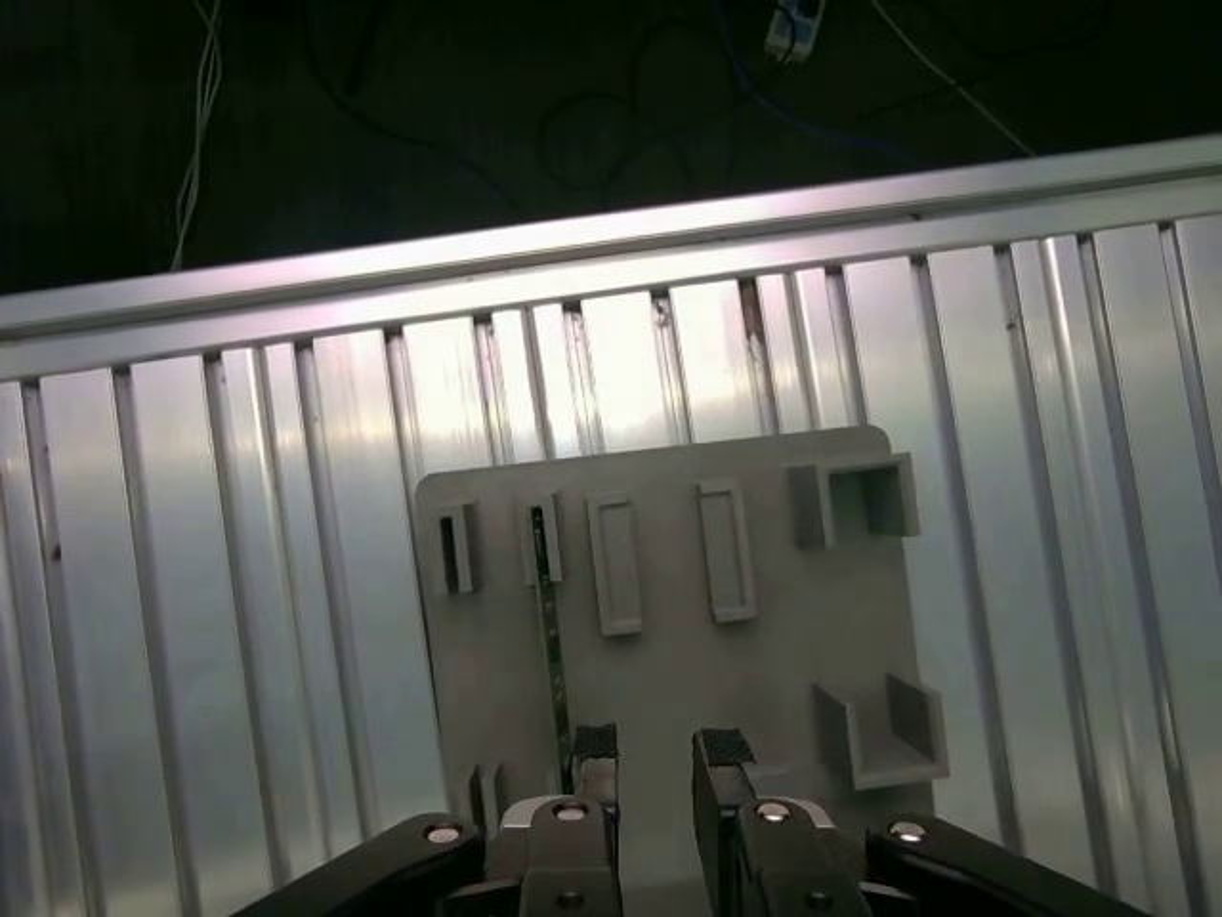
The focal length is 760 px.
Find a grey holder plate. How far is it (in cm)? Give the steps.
Pixel: (732, 583)
Endpoints: (440, 709), (912, 652)
Size in pixels = √((912 - 440)² + (709 - 652)²) = 475 px
Actual size ≈ 20.4 cm
Depth = focal length · actual size / size in pixels = 760 · 20.4 / 475 = 32.6 cm
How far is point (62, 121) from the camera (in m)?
1.141
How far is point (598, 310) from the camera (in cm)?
33.7
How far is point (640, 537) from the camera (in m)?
0.323
